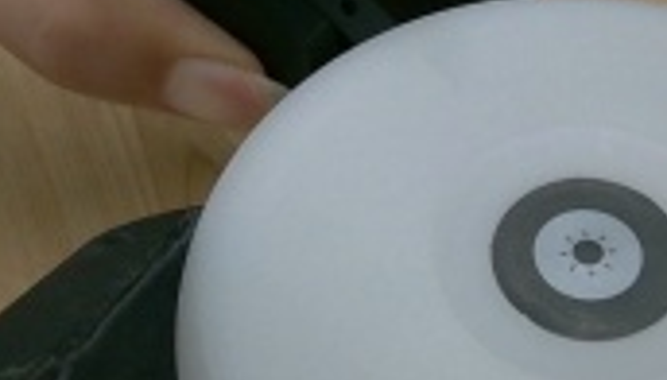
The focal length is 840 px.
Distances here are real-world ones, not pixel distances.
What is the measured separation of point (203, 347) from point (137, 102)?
0.09 metres

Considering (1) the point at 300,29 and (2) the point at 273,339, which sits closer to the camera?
(2) the point at 273,339

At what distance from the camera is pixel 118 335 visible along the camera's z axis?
0.07m

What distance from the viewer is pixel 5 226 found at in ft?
0.85

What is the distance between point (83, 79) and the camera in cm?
15.1

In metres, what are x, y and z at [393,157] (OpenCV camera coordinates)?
(0.006, -0.003, 0.082)

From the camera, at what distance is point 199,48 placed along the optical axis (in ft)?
0.49

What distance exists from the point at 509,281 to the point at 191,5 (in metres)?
0.09

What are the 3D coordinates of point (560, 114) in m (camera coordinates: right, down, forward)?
(0.023, -0.008, 0.082)

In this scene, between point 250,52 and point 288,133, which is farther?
point 250,52

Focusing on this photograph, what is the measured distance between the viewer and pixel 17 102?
0.957 feet

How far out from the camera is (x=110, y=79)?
0.495 ft

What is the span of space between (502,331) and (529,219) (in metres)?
0.01

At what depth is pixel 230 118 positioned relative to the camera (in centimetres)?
15.2

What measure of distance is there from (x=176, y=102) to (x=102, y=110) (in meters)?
0.14

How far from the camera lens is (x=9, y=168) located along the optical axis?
27.4 cm

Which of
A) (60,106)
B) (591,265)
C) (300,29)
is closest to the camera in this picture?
(591,265)

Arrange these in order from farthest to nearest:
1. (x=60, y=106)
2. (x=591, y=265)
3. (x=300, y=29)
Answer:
1. (x=60, y=106)
2. (x=300, y=29)
3. (x=591, y=265)

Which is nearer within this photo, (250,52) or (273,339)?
(273,339)

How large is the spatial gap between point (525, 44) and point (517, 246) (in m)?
0.03

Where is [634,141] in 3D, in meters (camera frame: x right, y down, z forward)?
(0.029, -0.005, 0.079)

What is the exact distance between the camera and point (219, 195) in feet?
0.29
